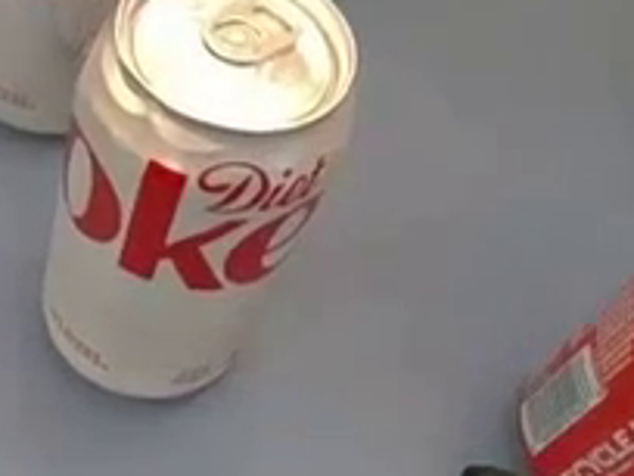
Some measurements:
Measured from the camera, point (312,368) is 32.8 cm away.
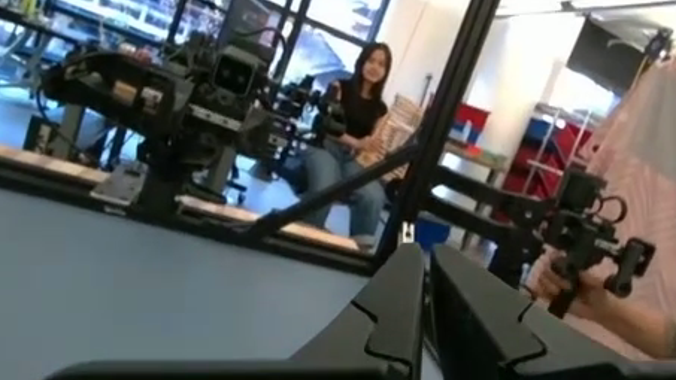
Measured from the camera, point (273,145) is 62.4 cm away.
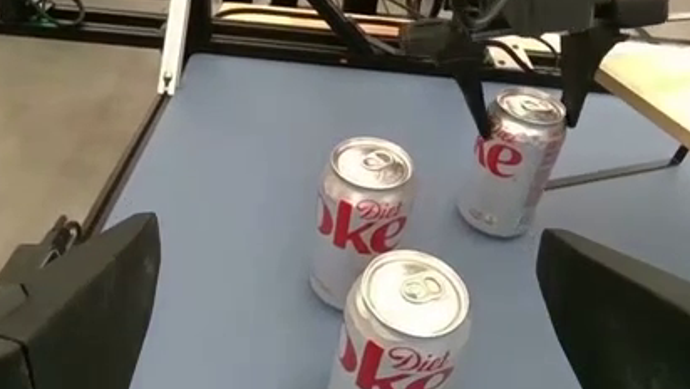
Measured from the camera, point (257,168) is 53.7 cm away.
